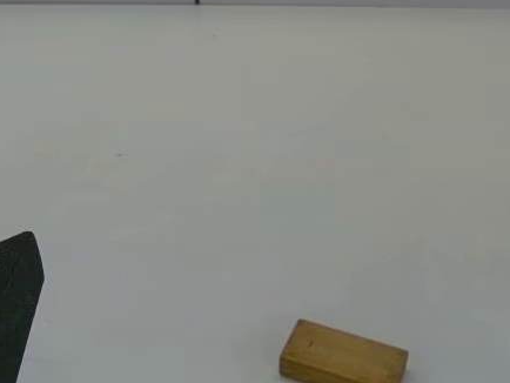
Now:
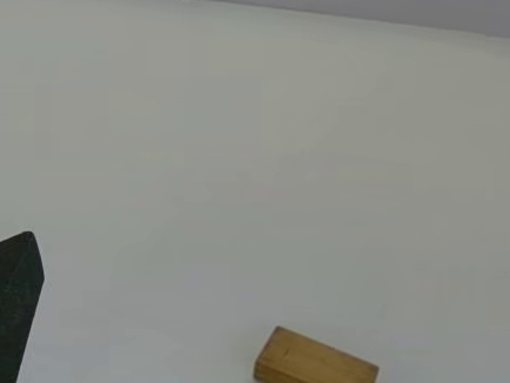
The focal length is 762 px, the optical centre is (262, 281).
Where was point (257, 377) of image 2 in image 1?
[283, 372]
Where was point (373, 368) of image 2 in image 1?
[402, 353]
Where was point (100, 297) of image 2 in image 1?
[117, 305]
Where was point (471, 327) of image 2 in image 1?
[501, 304]
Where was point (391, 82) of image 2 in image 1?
[400, 68]
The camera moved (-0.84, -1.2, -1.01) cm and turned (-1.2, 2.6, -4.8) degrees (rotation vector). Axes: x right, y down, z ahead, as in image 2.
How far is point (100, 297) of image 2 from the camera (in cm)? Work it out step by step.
Same point in image 1: (117, 305)
Lens distortion: small
Corrected for the turn = (117, 305) rotated by (1.2, -2.6, 4.8) degrees = (80, 275)
Shift in y = 275 − 297 = -22 px
Pixels from centre = 275 − 281 = -6 px
Depth = (focal length × move down − pixels from centre × move ahead) / shift = (762 × (-1.2) − (-6) × (-1.01)) / (-22) = (-914.4 − 6.06) / (-22) = -920.46 / (-22) = 41.8 cm
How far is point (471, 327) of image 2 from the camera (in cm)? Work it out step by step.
Same point in image 1: (501, 304)
Lens distortion: small
Corrected for the turn = (501, 304) rotated by (1.2, -2.6, 4.8) degrees = (461, 306)
Shift in y = 306 − 327 = -21 px
Pixels from centre = 306 − 281 = 25 px
Depth = (focal length × move down − pixels from centre × move ahead) / shift = (762 × (-1.2) − 25 × (-1.01)) / (-21) = (-914.4 − (-25.25)) / (-21) = -889.15 / (-21) = 42.3 cm
